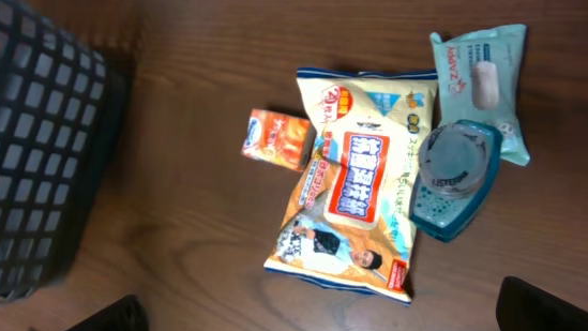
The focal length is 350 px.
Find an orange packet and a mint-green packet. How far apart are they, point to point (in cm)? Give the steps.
Orange packet: pixel (277, 143), depth ≈ 36.2 cm
Mint-green packet: pixel (478, 59), depth ≈ 29.3 cm
Gap in the image plane ≈ 18.7 cm
Depth gap = 36.2 - 29.3 = 6.9 cm
Distance = √(gap in the image plane² + depth gap²) = √(18.7² + 6.9²) = 19.9 cm
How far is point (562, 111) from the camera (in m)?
0.298
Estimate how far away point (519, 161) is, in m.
0.295
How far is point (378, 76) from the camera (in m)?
0.330
